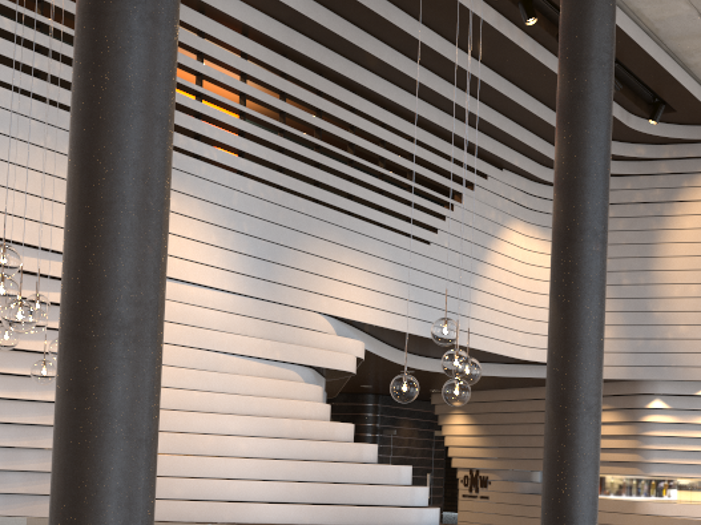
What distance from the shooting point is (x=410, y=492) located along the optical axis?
10.0 meters

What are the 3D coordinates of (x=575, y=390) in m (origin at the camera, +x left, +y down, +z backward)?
(-1.49, 0.84, -7.74)

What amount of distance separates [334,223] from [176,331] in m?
2.63

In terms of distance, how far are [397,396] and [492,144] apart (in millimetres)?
8099

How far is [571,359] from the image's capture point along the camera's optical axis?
7.78 meters

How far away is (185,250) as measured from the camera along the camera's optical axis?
9.80 metres

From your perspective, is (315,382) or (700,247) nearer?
(315,382)

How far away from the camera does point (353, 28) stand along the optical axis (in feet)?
37.6

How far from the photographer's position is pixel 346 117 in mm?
12079

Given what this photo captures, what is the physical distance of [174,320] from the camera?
9623 millimetres

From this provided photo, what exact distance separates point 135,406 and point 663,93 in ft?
37.4

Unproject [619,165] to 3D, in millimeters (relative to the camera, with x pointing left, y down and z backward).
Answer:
(-3532, -1250, -15829)

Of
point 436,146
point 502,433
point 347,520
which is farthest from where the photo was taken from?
point 502,433

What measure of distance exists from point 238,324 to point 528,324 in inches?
239

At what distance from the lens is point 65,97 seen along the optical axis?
8.79 m

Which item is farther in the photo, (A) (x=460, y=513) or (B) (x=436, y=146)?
(A) (x=460, y=513)

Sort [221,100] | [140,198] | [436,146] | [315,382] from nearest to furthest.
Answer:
[140,198] < [221,100] < [315,382] < [436,146]

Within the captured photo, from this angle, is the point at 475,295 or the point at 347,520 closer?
the point at 347,520

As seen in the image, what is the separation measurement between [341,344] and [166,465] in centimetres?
295

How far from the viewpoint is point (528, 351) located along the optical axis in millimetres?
15351

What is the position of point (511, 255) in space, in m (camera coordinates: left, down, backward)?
(-2.05, -0.07, -15.11)

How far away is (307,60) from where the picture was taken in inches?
451

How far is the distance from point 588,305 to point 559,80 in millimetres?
1569
